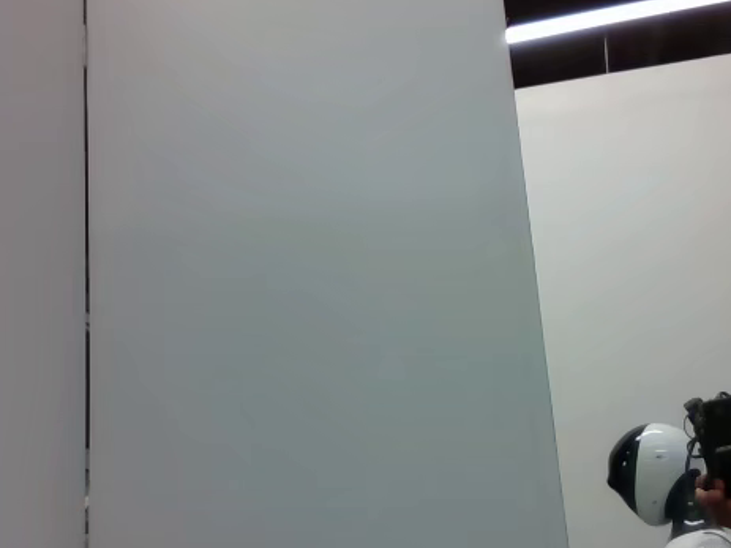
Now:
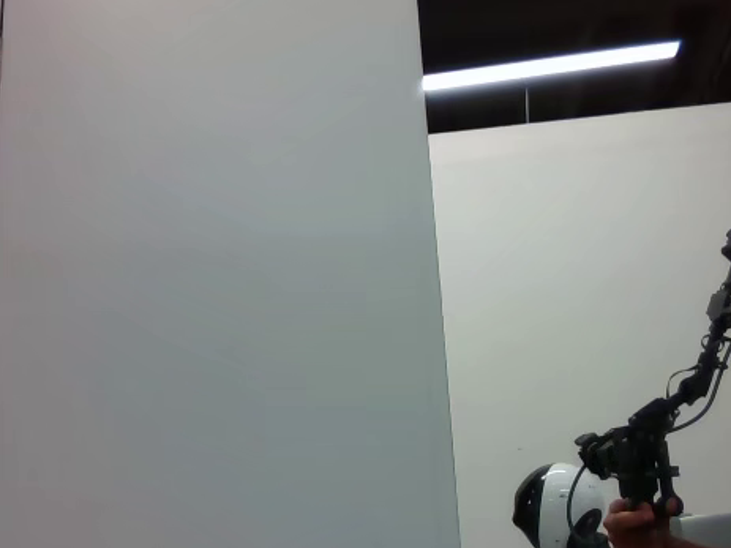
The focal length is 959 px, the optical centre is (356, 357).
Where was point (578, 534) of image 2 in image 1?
[677, 495]
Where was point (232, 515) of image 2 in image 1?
[334, 488]
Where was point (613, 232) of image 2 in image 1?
[702, 182]
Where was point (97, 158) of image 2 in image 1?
[184, 139]
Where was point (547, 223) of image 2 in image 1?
[631, 176]
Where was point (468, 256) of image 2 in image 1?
[549, 214]
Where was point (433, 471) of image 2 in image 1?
[534, 439]
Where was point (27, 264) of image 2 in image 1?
[123, 248]
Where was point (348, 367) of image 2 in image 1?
[442, 336]
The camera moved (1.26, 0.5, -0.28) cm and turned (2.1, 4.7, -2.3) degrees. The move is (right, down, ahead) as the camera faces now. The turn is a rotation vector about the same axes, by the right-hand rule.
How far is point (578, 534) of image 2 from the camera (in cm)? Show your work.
Match in image 1: (677, 495)
Lens distortion: small
With the camera's turn undone = (677, 495) rotated by (-2.1, -4.7, 2.3) degrees = (587, 538)
Parallax in x = 587 - 578 = 9 px, too small to triangulate
Depth ≈ 196.4 cm
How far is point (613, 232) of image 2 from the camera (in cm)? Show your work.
Match in image 1: (702, 182)
Lens distortion: small
With the camera's turn undone = (702, 182) rotated by (-2.1, -4.7, 2.3) degrees = (620, 234)
Parallax in x = 620 - 613 = 7 px, too small to triangulate
Depth ≈ 303.6 cm
